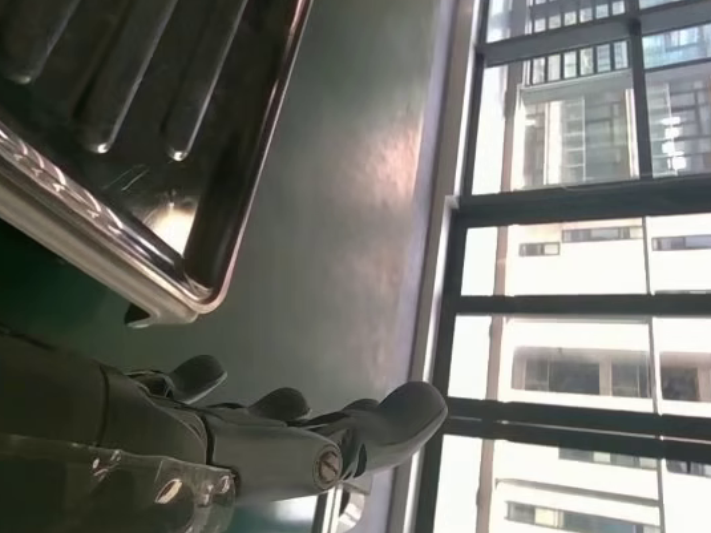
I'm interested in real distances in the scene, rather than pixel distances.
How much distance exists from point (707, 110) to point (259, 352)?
369.1 cm

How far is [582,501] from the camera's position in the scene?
2831mm

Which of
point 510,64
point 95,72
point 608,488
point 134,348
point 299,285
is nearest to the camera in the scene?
point 95,72

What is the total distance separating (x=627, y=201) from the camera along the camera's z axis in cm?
334.9

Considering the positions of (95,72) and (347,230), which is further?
(347,230)

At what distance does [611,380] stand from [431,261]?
1.09m

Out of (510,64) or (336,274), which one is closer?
(336,274)

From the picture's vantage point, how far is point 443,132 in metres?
3.41

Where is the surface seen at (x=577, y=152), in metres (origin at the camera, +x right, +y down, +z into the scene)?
(1.336, -0.702, 3.651)

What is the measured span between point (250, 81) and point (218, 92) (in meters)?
0.03

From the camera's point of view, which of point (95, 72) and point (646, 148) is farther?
point (646, 148)

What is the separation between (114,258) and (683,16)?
4.18 meters

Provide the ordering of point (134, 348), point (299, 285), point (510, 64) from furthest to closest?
point (510, 64)
point (299, 285)
point (134, 348)

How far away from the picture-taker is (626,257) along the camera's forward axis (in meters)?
3.32

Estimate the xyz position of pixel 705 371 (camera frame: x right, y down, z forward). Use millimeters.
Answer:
(1661, 503, 2952)

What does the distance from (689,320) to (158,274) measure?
3.32 metres

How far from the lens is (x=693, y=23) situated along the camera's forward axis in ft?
11.74

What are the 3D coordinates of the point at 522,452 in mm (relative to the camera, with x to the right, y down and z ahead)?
(824, 933, 2997)

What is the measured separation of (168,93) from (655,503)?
3064 millimetres

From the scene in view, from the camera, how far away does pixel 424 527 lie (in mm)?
2862

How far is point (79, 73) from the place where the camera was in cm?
23.4

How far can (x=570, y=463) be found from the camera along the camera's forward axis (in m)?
2.92

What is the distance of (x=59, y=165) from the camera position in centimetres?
21.8
